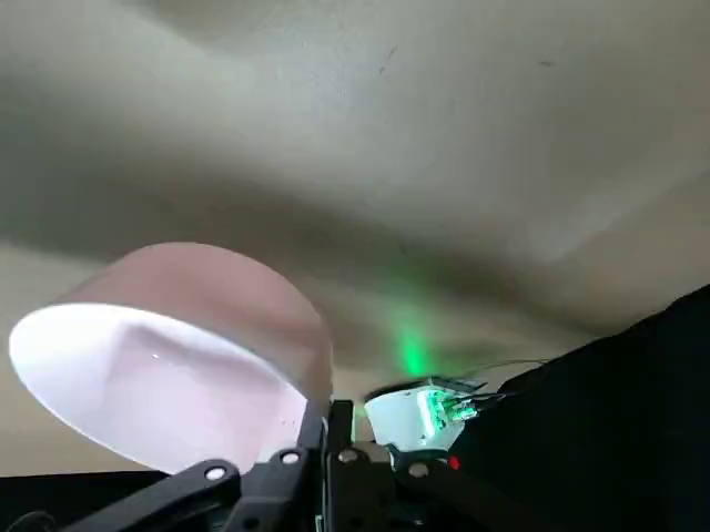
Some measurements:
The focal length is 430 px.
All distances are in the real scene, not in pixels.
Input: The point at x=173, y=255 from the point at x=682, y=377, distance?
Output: 74.0 cm.
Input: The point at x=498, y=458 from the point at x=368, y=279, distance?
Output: 52.5 cm.
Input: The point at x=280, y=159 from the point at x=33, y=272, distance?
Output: 25.4 cm.
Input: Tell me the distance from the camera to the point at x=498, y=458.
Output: 78.2 cm.
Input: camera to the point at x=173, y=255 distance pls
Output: 14.5 cm.
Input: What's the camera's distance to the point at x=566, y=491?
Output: 68.1 cm.
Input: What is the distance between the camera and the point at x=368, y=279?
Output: 46.4 cm.
